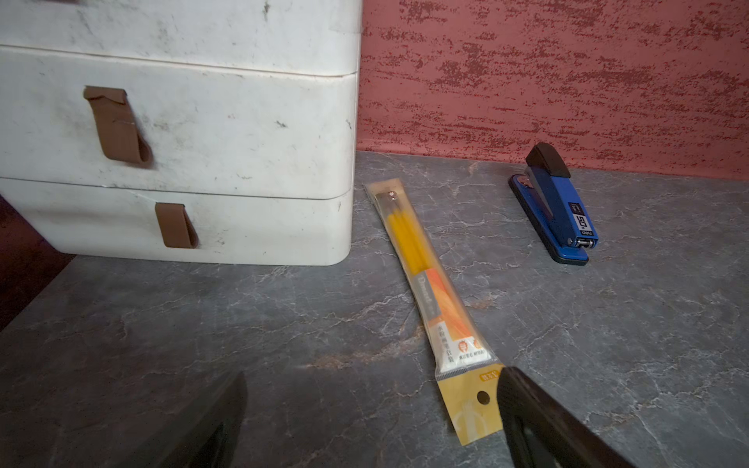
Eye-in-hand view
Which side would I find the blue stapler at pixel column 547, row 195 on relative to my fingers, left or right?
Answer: Right, judging by the image.
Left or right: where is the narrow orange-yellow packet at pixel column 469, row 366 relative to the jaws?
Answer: I'm going with right.
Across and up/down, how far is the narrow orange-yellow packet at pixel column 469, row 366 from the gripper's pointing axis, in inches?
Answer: Move the gripper 2.7 in to the right and 3.0 in down.
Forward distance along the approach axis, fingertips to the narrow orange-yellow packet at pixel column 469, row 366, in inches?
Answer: 2.5 in in the pointing direction.
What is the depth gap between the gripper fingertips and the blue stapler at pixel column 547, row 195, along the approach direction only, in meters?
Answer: Approximately 0.230 m.
